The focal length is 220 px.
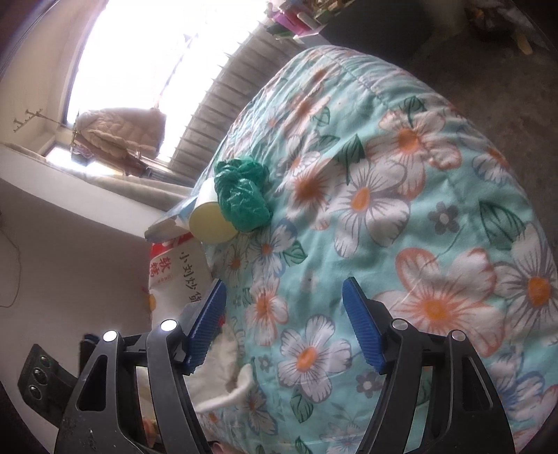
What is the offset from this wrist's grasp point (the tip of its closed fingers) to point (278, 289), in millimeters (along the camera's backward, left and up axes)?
(-62, 7, -16)

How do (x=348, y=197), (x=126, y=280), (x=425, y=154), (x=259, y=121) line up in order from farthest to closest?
(x=126, y=280) → (x=259, y=121) → (x=348, y=197) → (x=425, y=154)

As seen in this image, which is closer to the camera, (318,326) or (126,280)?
(318,326)

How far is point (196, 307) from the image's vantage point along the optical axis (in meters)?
0.095

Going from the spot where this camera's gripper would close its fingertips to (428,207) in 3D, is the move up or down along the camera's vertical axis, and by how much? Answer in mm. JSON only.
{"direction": "up", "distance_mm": 51}

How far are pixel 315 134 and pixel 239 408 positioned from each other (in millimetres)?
314

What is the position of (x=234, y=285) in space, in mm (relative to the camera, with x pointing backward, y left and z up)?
(-264, 65, -69)

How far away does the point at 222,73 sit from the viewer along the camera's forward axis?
1631mm

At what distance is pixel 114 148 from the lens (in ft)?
4.100

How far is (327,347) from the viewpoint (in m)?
0.136

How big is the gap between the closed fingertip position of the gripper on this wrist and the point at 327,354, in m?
0.059

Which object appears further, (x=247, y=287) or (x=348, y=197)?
(x=247, y=287)

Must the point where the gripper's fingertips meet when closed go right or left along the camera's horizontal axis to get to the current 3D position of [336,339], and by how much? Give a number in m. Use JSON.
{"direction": "right", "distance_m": 0.034}

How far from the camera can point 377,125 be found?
142 mm

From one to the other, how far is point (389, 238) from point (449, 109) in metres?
0.120

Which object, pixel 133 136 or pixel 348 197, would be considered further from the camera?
pixel 133 136

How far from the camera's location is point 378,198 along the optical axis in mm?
134

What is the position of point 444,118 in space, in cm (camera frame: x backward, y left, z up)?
(-10.7, -11.5, 8.1)

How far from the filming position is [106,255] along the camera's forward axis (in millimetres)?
967

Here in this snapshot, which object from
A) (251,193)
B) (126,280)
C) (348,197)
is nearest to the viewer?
(348,197)

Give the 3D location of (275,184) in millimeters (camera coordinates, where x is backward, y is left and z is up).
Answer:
(-245, 11, 55)

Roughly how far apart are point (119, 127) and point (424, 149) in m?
2.033

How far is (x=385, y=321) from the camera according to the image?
0.265 ft

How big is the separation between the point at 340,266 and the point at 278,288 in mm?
68

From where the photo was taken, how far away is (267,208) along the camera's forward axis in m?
0.231

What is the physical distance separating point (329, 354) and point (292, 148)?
0.679 ft

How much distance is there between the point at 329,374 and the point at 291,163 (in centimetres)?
20.4
